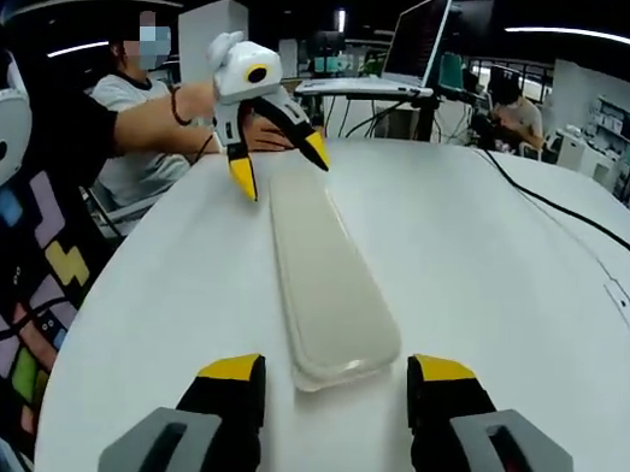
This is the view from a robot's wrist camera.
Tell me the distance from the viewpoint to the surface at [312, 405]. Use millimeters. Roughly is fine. 114 millimeters.
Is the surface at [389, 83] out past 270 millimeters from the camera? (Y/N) Y.
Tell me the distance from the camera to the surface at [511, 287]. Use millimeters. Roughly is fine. 164 millimeters.
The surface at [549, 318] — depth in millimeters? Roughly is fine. 131 millimeters.
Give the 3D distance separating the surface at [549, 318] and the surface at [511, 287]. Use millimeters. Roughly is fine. 47 millimeters.
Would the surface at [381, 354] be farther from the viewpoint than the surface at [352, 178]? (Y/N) N.
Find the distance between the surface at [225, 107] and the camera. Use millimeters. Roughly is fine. 260 millimeters.
